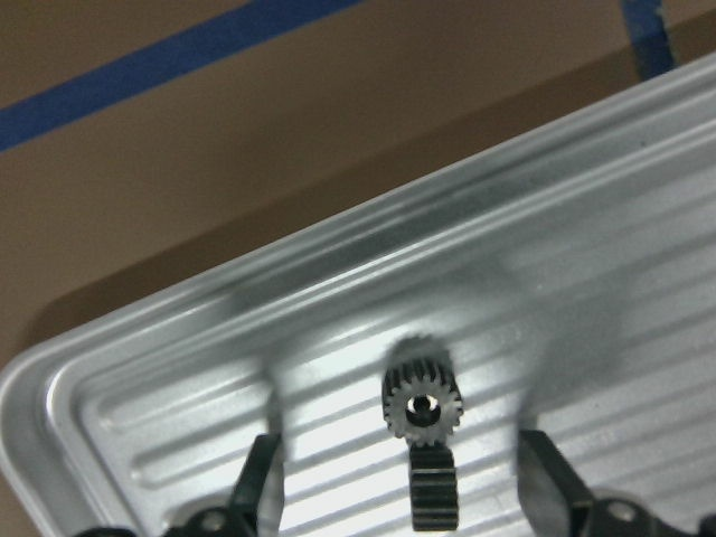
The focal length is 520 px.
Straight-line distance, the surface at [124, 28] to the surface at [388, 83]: 3 inches.
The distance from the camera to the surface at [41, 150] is 5 inches.
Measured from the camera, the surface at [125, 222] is 6 inches away.
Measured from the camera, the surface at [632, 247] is 5 inches away.
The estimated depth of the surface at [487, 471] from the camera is 6 inches.
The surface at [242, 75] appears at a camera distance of 5 inches.
